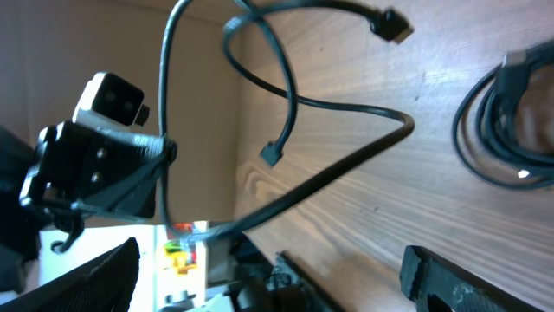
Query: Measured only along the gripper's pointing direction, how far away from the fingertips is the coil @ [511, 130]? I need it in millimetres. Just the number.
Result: 153
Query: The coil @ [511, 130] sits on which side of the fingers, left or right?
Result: right
